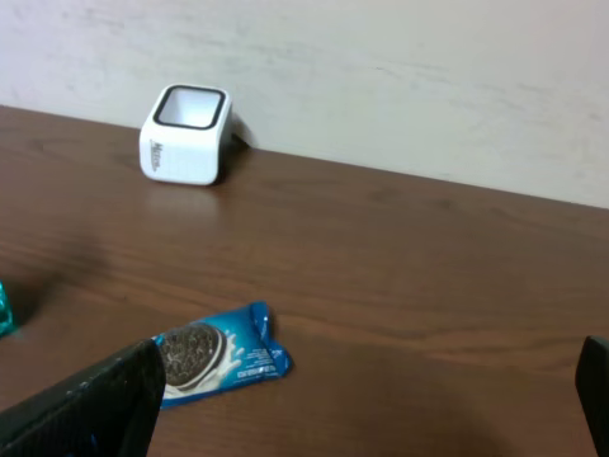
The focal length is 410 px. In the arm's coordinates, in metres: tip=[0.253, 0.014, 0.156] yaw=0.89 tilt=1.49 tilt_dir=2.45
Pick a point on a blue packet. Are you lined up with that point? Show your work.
Blue packet: pixel (222, 354)
Going straight down, the gripper lands: below the image
Gap right in the image ≈ -0.074 m
Gap up in the image ≈ 0.118 m
Image right, in the arm's axes = (cos(yaw), sin(yaw)) = (cos(0.89), sin(0.89)) = (0.629, 0.777)
Image up, in the arm's axes = (-sin(yaw), cos(yaw)) = (-0.777, 0.629)
Move = gap right · image right + gap up · image up = -0.074 · (0.629, 0.777) + 0.118 · (-0.777, 0.629) = (-0.138, 0.017) m
Goal = tip + move = (0.253, 0.014) + (-0.138, 0.017) = (0.115, 0.031) m
Length of the move = √((-0.138)² + 0.017²) = 0.139 m
Lined up (within 0.02 m)? 0.139 ≥ 0.02, so no
